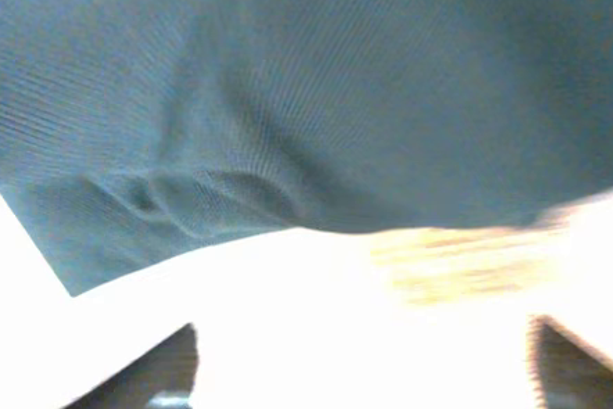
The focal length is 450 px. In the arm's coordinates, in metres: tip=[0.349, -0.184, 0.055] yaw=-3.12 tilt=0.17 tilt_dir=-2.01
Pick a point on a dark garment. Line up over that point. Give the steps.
Dark garment: pixel (107, 74)
Where the gripper would land: (354, 219)
Error right in the picture ~ -0.070 m
Error up in the picture ~ 0.051 m
Picture right, in the arm's axes = (cos(yaw), sin(yaw)) = (cos(-3.12), sin(-3.12)) = (-1.000, -0.022)
Picture up, in the arm's axes = (-sin(yaw), cos(yaw)) = (0.022, -1.000)
Move = error right * picture right + error up * picture up = -0.070 * (-1.000, -0.022) + 0.051 * (0.022, -1.000) = (0.071, -0.049) m
New position = tip + move = (0.349, -0.184) + (0.071, -0.049) = (0.420, -0.233) m
Length of the move = sqrt(0.071**2 + (-0.049)**2) = 0.086 m
Lined up to begin with (within 0.02 m)? 0.086 >= 0.02, so no
